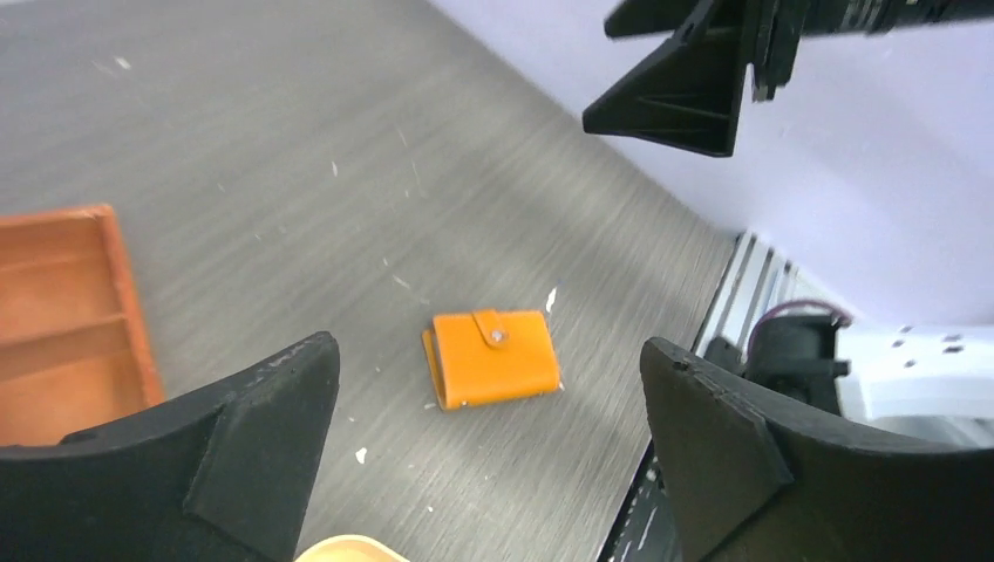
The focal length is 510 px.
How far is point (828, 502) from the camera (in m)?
0.065
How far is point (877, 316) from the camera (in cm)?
67.7
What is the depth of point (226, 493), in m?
0.087
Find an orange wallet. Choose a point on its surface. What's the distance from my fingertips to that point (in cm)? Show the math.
Where the fingertips would meet: pixel (488, 345), depth ≈ 14.9 cm
Orange wallet: pixel (488, 345), depth ≈ 42.8 cm
Forward = object depth − fingertip depth = 42.8 − 14.9 = 27.9 cm
Right of the fingertips ≈ -0.5 cm
Down from the fingertips ≈ 3.4 cm
Distance = √(forward² + right² + down²) = √(27.9² + (-0.5)² + 3.4²) = 28.1 cm
